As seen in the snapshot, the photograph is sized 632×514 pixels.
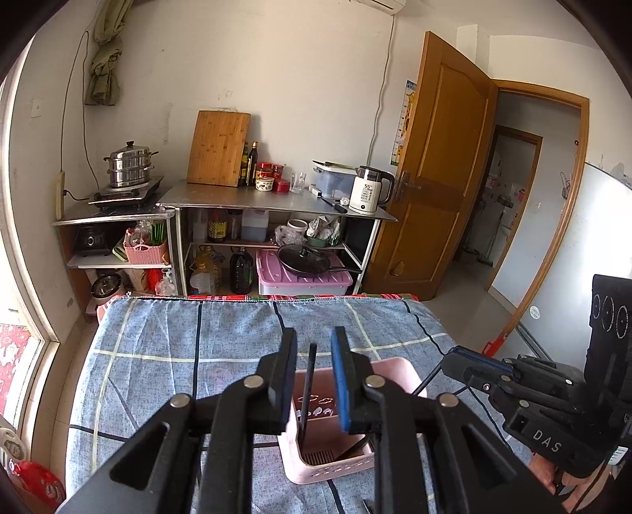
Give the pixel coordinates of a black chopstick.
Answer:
(309, 383)

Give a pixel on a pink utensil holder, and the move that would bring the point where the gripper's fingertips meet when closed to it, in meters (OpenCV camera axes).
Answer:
(397, 374), offset (0.104, 0.090, 0.136)

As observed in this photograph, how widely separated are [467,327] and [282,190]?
5.961 feet

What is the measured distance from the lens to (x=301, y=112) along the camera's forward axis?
1235mm

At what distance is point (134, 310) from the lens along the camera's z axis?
398mm

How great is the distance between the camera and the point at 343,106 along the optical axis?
127.3 centimetres

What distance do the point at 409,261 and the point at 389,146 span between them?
0.840 metres

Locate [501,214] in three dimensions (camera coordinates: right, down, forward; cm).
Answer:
(307.4, -92.8, 300.7)

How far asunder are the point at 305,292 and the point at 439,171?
1126 millimetres

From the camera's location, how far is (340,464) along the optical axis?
18.9 centimetres

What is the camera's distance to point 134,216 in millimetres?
826

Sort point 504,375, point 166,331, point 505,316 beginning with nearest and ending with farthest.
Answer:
point 504,375
point 166,331
point 505,316

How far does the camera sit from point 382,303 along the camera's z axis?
1.938 ft

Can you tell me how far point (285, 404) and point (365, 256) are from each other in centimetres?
134.8

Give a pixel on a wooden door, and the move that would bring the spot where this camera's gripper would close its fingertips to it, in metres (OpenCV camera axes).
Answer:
(434,178), offset (0.773, -0.627, 1.188)

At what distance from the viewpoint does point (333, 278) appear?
4.552 ft

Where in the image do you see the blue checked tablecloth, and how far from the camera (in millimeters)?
(189,336), 393 millimeters

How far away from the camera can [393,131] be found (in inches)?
56.82

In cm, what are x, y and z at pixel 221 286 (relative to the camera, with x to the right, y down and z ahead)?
(-60.4, 10.0, 154.5)

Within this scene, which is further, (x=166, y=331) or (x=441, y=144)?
(x=441, y=144)
